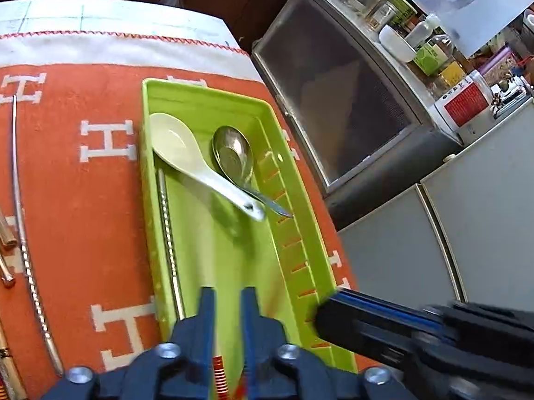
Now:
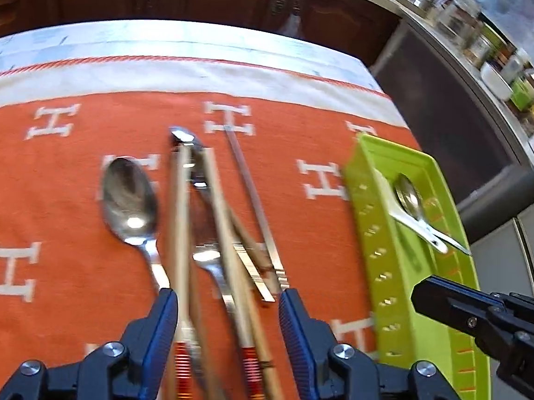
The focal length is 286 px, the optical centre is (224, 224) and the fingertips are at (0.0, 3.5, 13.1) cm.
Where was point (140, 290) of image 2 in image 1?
out of view
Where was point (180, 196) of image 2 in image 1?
out of view
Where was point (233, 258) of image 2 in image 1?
out of view
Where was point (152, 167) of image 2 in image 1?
out of view
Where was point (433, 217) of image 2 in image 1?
[267, 175]
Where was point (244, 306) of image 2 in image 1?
out of view
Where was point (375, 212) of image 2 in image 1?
[143, 167]
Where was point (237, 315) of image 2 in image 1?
out of view
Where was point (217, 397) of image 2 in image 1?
out of view
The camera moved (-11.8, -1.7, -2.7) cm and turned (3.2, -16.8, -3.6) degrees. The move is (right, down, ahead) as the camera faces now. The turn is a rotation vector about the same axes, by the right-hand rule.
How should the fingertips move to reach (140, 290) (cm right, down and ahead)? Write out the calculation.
Same point in image 1: out of view, so can't triangulate
Depth by eye ≈ 18.0 cm
Right of the camera ≈ -5.5 cm
Down from the camera ≈ 4.3 cm
Offset = (right, down, depth) - fingertips = (-5.5, 4.3, 18.0) - (0.0, 3.5, 13.1) = (-5.5, 0.8, 4.9) cm
Would closing now pinch that exact spot? no
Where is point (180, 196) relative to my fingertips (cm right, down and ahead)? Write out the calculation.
Same point in image 1: out of view, so can't triangulate
Depth by eye ≈ 20.2 cm
Right of the camera = (x - centre x) × depth / focal length = (180 - 224) × 20.2 / 286 = -3.1 cm
Down from the camera = (y - centre y) × depth / focal length = (196 - 224) × 20.2 / 286 = -2.0 cm
Offset = (right, down, depth) - fingertips = (-3.1, -2.0, 20.2) - (0.0, 3.5, 13.1) = (-3.1, -5.5, 7.1) cm
Would closing now pinch that exact spot? no
